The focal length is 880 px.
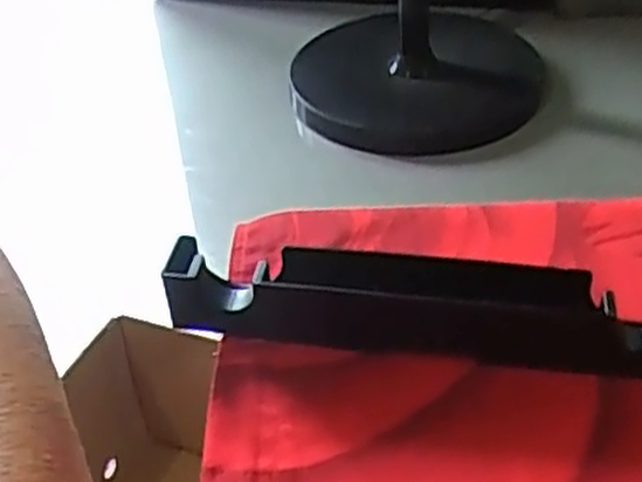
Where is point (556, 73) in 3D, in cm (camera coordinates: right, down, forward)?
(39.5, -28.2, 148.1)

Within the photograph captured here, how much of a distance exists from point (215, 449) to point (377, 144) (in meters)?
1.039

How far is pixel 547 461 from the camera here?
291 mm

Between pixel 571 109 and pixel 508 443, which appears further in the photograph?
pixel 571 109

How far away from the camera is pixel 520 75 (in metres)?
1.472

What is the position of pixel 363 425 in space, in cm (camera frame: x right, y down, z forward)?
(1.5, 6.4, 30.5)

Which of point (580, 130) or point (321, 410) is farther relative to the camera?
point (580, 130)

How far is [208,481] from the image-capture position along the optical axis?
11.32 inches

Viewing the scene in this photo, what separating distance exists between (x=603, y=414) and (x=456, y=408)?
50 mm

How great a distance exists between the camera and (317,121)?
1.362m

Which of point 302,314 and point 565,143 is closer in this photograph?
point 302,314

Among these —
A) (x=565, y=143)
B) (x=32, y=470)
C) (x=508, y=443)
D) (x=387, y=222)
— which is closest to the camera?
(x=32, y=470)

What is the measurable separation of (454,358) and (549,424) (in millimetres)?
42

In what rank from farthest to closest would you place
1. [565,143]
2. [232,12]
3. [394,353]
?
[232,12] > [565,143] > [394,353]

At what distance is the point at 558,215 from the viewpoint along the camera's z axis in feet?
1.261

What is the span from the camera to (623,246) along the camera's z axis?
367 mm

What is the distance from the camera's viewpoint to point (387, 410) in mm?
308

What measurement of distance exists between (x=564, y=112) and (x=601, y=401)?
114.7 centimetres

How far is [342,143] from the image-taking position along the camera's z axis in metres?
1.326

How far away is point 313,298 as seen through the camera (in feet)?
1.042

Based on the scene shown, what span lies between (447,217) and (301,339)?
0.325 feet

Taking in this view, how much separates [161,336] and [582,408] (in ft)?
1.802

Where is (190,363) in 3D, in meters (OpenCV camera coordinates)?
(-0.122, 0.113, 0.810)
